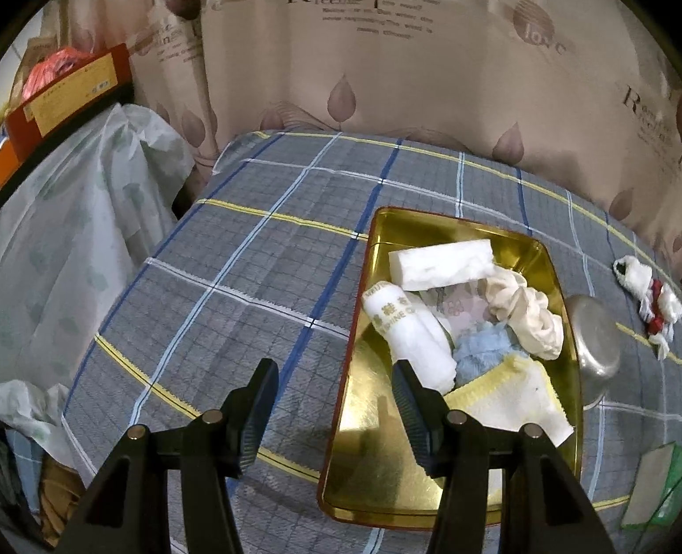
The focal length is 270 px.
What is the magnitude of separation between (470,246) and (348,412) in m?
0.142

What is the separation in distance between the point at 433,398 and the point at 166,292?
25.6cm

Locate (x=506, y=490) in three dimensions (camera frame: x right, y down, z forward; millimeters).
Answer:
(52, 64, 51)

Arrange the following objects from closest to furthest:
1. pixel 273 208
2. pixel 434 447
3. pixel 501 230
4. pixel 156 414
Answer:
pixel 434 447 → pixel 156 414 → pixel 501 230 → pixel 273 208

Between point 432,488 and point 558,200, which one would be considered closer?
point 432,488

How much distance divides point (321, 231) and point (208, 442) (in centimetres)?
23.9

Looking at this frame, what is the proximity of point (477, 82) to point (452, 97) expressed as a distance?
0.048 m

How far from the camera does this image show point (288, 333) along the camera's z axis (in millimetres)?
208

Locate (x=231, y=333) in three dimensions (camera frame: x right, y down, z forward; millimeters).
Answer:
(-90, 46, 207)

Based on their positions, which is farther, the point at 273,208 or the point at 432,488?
the point at 273,208

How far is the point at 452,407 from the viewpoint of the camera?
13.2 cm

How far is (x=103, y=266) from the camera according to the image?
1.486 feet

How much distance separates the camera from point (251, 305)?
0.734ft

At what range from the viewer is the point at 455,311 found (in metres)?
0.207

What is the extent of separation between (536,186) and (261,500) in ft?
1.712

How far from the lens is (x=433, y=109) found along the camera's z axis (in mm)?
347

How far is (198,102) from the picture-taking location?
34.5 cm

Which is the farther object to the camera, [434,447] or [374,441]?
[374,441]

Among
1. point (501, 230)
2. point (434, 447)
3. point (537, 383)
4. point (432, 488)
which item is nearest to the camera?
point (434, 447)

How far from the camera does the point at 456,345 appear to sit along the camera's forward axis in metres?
0.183

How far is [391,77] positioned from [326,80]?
0.111 metres

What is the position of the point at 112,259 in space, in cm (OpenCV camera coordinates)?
(-53.4, -5.0, 46.4)

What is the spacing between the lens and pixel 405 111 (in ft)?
1.210
